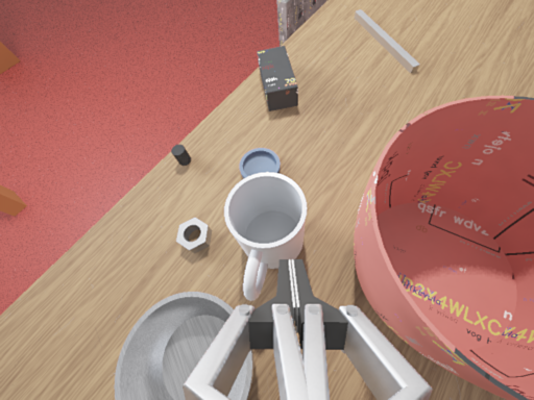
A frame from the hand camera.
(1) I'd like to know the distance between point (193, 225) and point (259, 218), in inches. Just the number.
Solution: 2.9
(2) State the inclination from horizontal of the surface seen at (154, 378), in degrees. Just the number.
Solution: 56
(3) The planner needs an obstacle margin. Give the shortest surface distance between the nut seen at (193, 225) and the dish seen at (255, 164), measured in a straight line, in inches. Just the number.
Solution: 2.9
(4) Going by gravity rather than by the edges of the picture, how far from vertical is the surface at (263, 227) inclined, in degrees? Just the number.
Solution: 90
